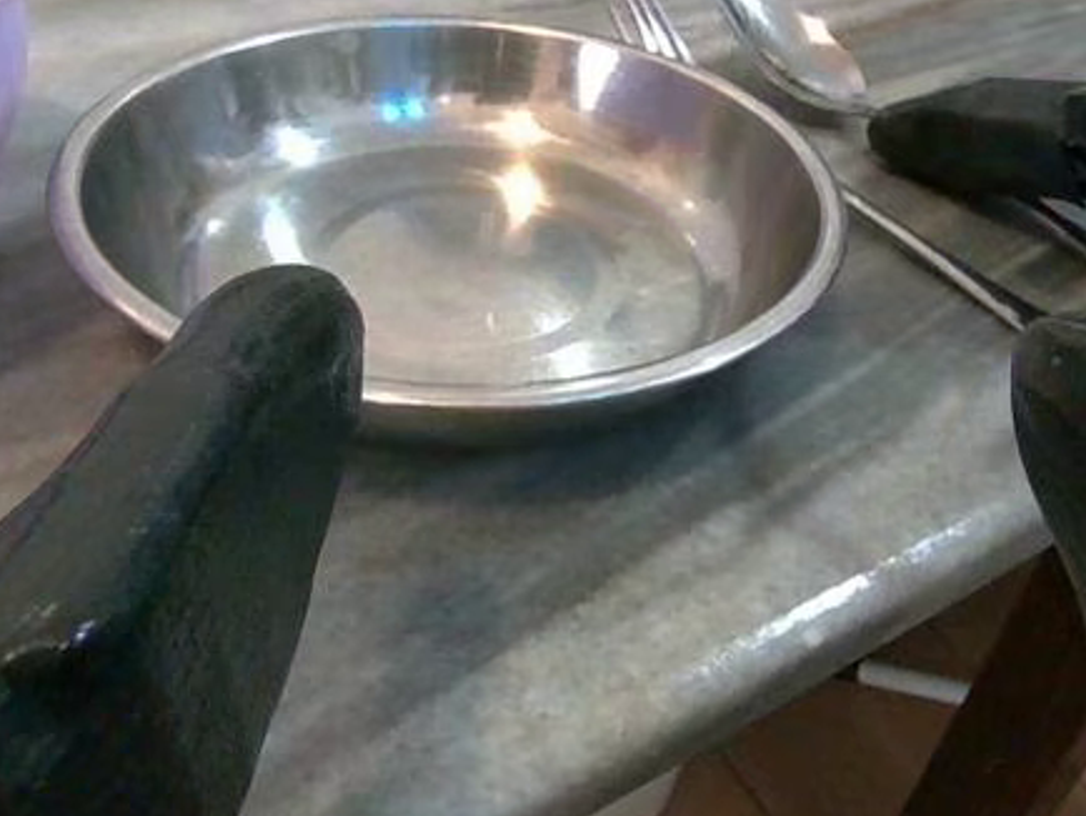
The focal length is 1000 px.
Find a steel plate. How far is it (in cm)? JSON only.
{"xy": [461, 211], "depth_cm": 25.2}
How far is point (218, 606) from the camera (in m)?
0.067
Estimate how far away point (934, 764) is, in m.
0.658
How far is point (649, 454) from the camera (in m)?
0.195
